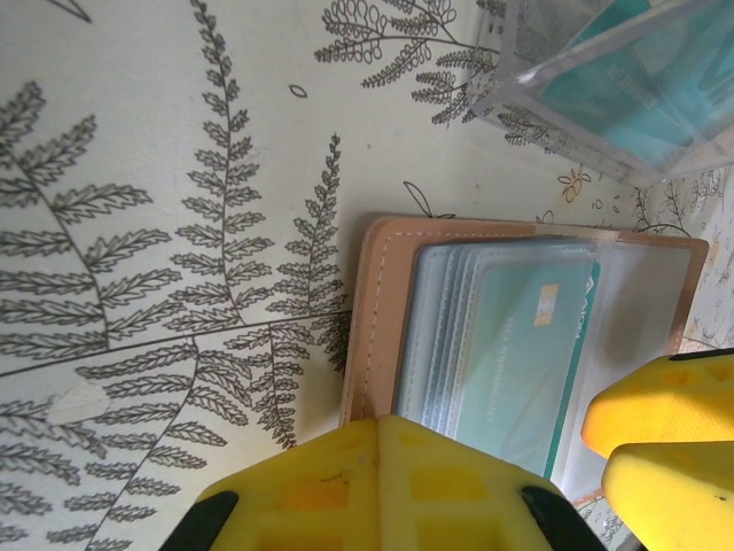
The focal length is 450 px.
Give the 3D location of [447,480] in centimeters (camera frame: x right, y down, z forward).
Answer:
(1.2, 3.3, 7.2)

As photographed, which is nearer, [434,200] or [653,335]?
[434,200]

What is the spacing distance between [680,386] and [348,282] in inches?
4.10

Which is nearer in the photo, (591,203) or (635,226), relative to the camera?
(591,203)

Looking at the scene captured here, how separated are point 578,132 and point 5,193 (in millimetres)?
121

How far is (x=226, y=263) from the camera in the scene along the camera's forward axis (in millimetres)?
72

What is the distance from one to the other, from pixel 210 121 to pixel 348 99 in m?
0.025

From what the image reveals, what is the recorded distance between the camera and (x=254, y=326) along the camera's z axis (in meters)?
0.078

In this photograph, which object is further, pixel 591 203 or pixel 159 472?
pixel 591 203

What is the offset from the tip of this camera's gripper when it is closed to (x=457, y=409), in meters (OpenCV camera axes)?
(0.018, -0.004, 0.007)

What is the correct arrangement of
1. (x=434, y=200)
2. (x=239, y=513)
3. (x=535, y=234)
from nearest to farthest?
(x=239, y=513) < (x=434, y=200) < (x=535, y=234)

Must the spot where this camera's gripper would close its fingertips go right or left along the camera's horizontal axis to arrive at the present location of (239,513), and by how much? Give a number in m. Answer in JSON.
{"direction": "left", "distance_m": 0.019}

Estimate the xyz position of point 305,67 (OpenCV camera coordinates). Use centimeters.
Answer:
(-1.1, -3.4, 7.2)

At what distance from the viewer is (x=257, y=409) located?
0.271 feet

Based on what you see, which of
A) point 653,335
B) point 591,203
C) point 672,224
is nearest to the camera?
point 591,203

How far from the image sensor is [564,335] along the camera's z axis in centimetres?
12.2

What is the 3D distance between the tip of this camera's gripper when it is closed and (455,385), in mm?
20

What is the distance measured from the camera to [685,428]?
123 mm

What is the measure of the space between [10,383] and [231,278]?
0.104 feet

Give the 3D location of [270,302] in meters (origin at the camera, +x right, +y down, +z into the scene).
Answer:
(-0.018, 0.005, 0.079)

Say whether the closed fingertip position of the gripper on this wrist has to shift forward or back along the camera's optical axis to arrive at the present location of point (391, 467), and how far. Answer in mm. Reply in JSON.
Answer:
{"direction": "back", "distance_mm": 24}

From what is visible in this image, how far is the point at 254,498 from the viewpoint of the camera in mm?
62

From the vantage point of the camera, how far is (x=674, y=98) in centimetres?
11.1

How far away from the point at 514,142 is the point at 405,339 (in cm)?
5.8

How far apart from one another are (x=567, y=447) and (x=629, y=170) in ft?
0.314

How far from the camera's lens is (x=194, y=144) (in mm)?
64

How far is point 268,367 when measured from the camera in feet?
0.269
